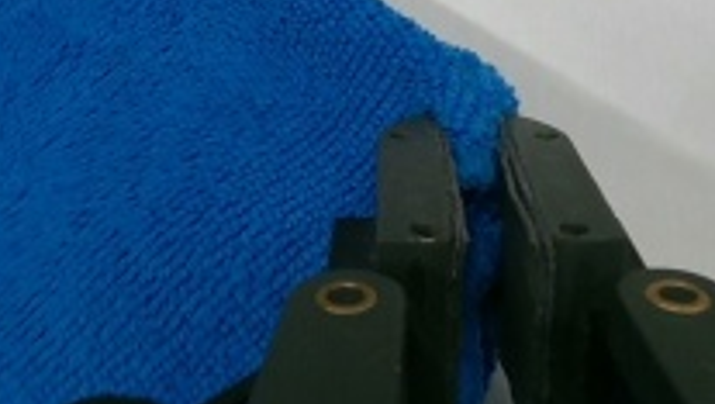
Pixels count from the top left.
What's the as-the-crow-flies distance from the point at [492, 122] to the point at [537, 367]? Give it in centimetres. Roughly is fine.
3 centimetres

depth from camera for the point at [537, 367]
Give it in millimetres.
I'd estimate 77 millimetres.

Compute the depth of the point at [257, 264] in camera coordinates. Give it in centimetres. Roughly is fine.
It's roughly 10 centimetres from the lens.

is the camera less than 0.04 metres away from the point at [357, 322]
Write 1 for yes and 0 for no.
0

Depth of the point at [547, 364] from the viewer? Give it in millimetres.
77 millimetres.

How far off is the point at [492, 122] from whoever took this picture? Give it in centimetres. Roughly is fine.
Maybe 10 centimetres.

